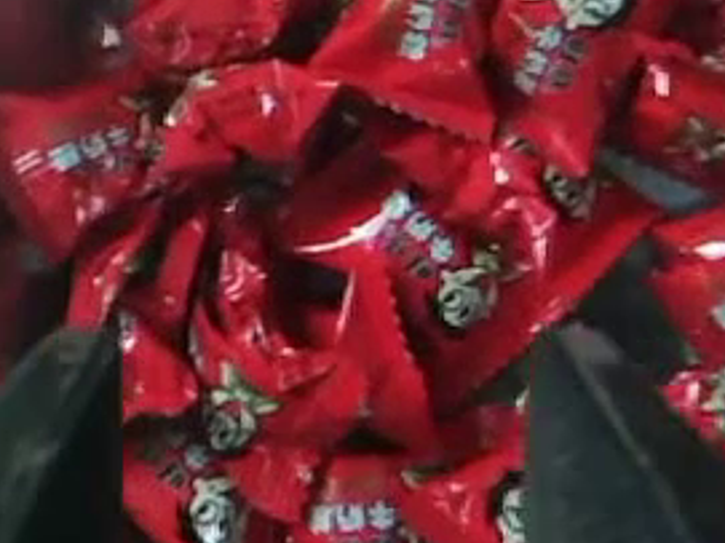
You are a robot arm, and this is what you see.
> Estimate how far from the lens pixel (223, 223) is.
Roughly 8.2 inches
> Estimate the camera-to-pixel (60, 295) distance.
Roughly 8.4 inches
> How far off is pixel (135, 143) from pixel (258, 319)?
Roughly 1.5 inches
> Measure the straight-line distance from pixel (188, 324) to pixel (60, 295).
Roughly 0.9 inches
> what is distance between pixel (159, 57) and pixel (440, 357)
Roughly 2.6 inches
